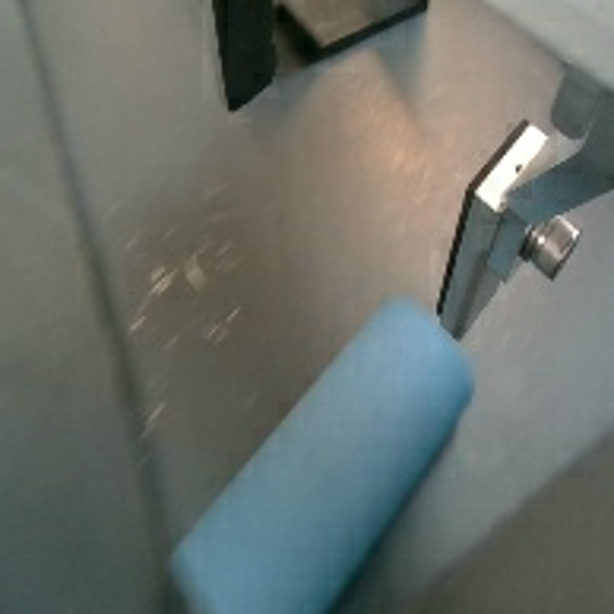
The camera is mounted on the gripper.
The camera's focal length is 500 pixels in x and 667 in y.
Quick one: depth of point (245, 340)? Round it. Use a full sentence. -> The distance from the camera to point (245, 340) comes out to 21 cm.
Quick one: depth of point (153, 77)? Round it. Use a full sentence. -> The distance from the camera to point (153, 77) comes out to 28 cm.
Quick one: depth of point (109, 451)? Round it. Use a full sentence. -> The distance from the camera to point (109, 451) comes out to 17 cm.
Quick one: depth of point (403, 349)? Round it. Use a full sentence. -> The distance from the camera to point (403, 349) comes out to 17 cm.
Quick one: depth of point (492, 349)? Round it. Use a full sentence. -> The distance from the camera to point (492, 349) comes out to 20 cm.
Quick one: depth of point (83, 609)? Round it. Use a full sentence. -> The distance from the camera to point (83, 609) comes out to 14 cm.
